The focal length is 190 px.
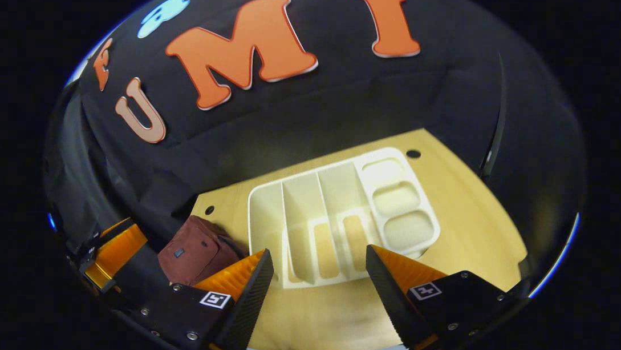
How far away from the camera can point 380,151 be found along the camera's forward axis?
36.6 centimetres

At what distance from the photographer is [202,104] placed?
0.428 m

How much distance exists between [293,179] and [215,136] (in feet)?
1.171

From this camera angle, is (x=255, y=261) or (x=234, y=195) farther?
(x=234, y=195)

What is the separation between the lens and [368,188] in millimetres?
324

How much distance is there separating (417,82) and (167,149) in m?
0.938

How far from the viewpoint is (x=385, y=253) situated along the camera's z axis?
0.121 meters

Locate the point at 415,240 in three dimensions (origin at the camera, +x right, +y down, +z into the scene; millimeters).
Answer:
(172, 121, 244)

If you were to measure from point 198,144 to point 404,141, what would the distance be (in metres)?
0.765

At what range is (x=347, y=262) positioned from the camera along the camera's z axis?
384 mm

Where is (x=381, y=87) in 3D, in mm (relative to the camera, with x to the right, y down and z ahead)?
(210, -295, 458)

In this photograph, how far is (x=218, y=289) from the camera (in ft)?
0.254

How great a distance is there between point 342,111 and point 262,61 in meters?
0.289

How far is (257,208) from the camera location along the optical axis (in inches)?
15.92

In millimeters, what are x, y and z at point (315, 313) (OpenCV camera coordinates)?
(11, 369, 312)

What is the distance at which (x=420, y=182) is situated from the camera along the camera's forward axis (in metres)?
0.475

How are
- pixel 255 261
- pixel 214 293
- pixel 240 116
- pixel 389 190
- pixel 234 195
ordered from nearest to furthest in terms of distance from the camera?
1. pixel 214 293
2. pixel 255 261
3. pixel 389 190
4. pixel 240 116
5. pixel 234 195

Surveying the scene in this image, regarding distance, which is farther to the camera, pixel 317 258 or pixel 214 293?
pixel 317 258

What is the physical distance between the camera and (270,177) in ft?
2.414

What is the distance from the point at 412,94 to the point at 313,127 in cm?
36.1

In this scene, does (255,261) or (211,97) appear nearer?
(255,261)

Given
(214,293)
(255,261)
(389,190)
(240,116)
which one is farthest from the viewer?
(240,116)

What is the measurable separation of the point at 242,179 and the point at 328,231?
47.4 centimetres
